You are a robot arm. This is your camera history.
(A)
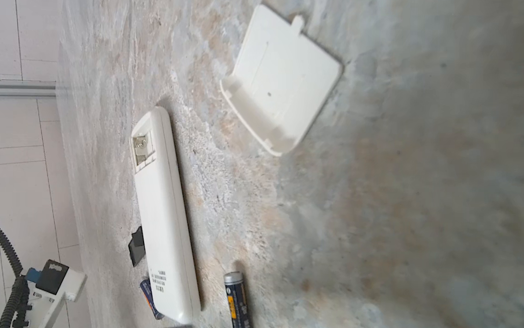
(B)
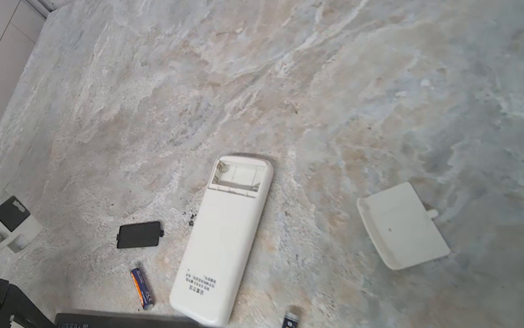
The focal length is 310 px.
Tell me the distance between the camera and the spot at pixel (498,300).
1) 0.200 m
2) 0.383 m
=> 1) 0.200 m
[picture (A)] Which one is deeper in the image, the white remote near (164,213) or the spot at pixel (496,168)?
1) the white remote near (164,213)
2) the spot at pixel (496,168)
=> 1) the white remote near (164,213)
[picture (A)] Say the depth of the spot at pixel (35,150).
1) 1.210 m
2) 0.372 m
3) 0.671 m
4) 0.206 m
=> 3) 0.671 m
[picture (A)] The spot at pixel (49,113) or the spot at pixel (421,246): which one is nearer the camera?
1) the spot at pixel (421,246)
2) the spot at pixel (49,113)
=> 1) the spot at pixel (421,246)
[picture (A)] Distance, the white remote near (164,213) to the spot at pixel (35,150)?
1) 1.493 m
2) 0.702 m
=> 2) 0.702 m
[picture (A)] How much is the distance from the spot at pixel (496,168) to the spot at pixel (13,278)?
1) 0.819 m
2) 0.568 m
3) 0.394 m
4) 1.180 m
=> 1) 0.819 m
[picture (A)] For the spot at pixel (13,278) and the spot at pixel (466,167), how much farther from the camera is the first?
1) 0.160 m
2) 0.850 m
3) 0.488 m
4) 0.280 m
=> 3) 0.488 m
